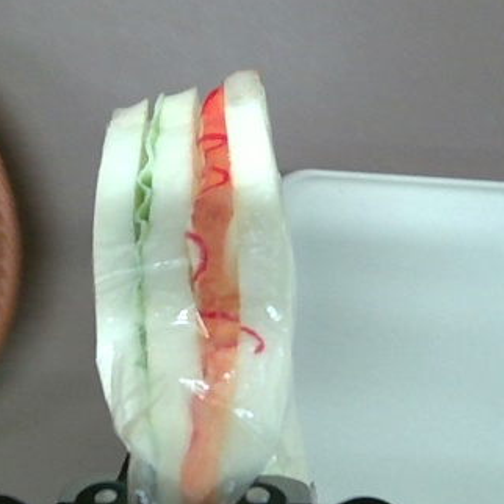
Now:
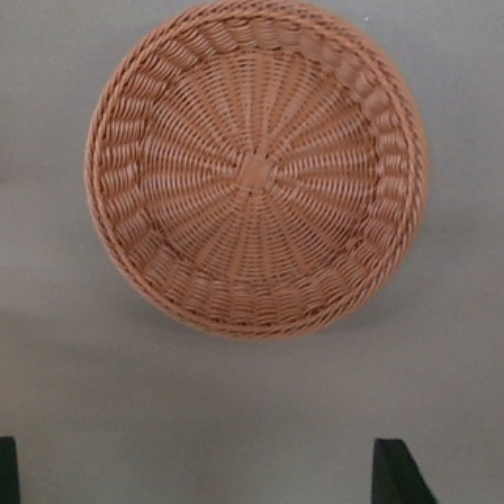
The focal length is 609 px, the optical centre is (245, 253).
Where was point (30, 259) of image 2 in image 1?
out of view
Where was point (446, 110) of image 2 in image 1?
[85, 161]
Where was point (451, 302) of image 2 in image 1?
[102, 416]
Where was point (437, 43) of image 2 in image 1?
[70, 69]
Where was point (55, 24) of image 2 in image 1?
out of view
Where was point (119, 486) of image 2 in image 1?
out of view
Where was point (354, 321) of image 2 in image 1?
out of view
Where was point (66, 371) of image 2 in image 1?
out of view
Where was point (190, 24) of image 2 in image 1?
out of view
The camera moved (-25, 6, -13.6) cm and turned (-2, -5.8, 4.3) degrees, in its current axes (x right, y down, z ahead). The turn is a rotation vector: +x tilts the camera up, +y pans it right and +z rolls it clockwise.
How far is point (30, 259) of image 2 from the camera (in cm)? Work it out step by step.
In image 1: out of view, so can't triangulate
Estimated depth ≈ 61.4 cm
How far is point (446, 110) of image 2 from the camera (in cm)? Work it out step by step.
In image 1: (85, 161)
Lens distortion: small
Without the rotation = (85, 161) rotated by (2, 5.8, -4.3) degrees = (142, 151)
Parallax in x = 142 - 446 = -304 px
Pixels from centre = 142 - 245 = -103 px
Depth = (focal length · move right - pixels from centre · move ahead) / parallax = (609 · (-25) - (-103) · (-13.6)) / (-304) = (-15225 - 1400.8) / (-304) = -16625.8 / (-304) = 54.7 cm
